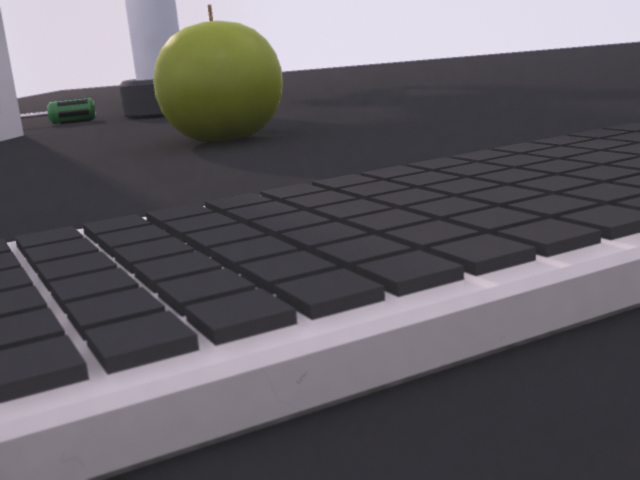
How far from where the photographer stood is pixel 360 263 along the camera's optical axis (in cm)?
17.5

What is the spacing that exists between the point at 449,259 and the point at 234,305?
4.9cm

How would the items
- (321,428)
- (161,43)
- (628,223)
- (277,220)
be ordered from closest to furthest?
(321,428) < (628,223) < (277,220) < (161,43)

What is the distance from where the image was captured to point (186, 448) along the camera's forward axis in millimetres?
132

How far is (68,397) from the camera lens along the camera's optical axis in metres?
0.126

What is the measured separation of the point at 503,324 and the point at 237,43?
36.8 cm

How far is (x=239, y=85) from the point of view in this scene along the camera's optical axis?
0.488m

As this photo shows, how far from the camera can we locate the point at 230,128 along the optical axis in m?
0.503

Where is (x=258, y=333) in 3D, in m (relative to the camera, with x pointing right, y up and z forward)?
(-0.011, -0.017, 0.145)

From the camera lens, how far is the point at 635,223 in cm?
18.4

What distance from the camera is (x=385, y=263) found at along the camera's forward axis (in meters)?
0.170

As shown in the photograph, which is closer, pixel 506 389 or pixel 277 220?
pixel 506 389

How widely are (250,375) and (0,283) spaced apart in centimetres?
7.8

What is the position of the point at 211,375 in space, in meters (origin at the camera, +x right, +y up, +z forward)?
(-0.018, -0.022, 0.132)

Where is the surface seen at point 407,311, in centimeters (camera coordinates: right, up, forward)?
(1.6, -1.3, 15.0)

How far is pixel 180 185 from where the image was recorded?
0.384 m

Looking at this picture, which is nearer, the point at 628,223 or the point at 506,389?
the point at 506,389

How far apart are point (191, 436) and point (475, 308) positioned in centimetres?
5.9

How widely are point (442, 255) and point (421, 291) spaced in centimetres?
1.8

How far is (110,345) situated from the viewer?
0.451 ft

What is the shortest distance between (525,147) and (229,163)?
18.8cm

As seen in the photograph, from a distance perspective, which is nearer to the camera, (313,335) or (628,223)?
(313,335)

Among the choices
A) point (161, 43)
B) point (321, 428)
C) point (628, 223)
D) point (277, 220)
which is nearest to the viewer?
point (321, 428)
